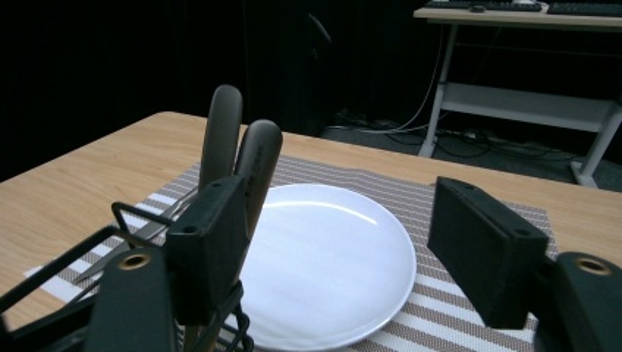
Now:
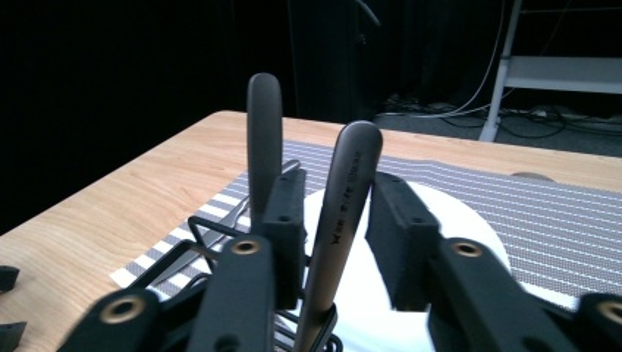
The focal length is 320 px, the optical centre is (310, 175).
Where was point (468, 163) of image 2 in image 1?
[394, 173]
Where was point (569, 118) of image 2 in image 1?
[494, 141]
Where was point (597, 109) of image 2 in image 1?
[515, 135]
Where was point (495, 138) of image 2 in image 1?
[432, 155]
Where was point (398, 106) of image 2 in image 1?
[347, 120]
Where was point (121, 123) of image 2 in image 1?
[52, 118]
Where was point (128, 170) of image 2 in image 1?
[56, 166]
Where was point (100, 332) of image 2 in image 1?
on the gripper
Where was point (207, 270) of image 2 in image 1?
hidden
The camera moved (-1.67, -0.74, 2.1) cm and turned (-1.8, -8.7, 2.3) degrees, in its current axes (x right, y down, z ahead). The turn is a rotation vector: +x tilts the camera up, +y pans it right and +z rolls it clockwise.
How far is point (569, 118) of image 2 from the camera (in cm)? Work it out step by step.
In image 1: (494, 141)
Lens distortion: small
Corrected for the turn = (494, 141) rotated by (1.8, 8.7, -2.3) degrees = (565, 117)
Parallax in x = 565 − 569 = -4 px, too small to triangulate
Depth ≈ 165.2 cm
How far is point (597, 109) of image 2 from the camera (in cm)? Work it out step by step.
In image 1: (515, 135)
Lens distortion: small
Corrected for the turn = (515, 135) rotated by (1.8, 8.7, -2.3) degrees = (591, 109)
Parallax in x = 591 − 597 = -6 px, too small to triangulate
Depth ≈ 160.4 cm
